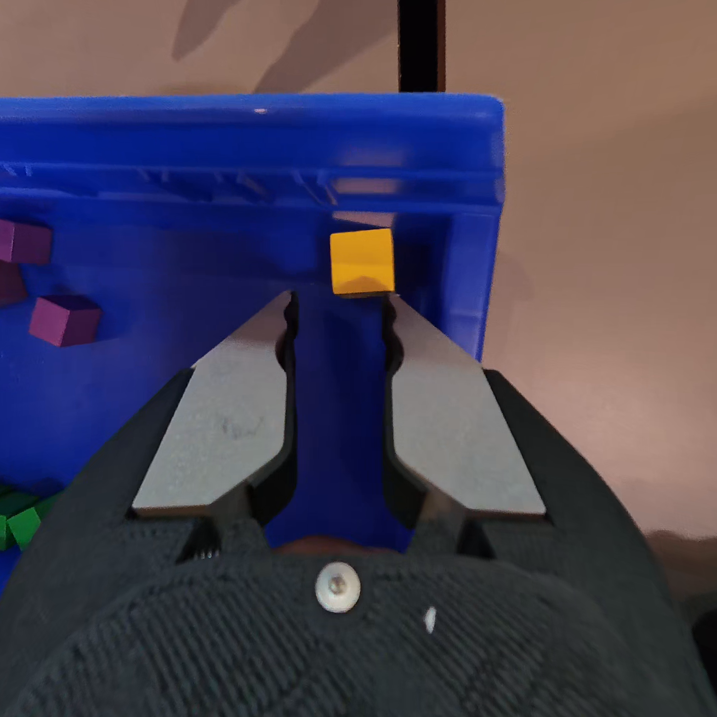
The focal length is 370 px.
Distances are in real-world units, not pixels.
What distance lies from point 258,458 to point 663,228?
0.186 meters

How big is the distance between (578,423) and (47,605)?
0.189m

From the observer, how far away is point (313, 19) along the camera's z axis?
157 mm

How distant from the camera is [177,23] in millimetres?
164

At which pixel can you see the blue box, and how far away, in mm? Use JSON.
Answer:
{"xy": [187, 135], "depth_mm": 81}

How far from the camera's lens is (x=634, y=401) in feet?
0.564

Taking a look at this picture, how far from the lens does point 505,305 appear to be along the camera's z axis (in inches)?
6.74

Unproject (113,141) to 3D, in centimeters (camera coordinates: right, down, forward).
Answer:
(-6.2, -5.6, 8.7)

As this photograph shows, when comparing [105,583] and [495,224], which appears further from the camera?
[495,224]

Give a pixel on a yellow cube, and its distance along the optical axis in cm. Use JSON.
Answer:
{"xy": [361, 262], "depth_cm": 14.2}

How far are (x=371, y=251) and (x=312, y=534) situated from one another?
0.148 meters

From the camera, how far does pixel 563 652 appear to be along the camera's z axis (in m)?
0.048

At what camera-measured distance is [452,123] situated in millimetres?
71

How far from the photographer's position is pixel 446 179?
0.096 metres

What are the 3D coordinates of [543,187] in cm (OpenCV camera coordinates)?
(8.1, -7.6, 16.0)

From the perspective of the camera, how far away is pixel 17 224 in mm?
170

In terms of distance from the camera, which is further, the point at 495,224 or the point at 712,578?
the point at 712,578

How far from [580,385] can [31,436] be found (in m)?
0.296

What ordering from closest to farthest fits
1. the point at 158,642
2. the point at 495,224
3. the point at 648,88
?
the point at 158,642 → the point at 495,224 → the point at 648,88
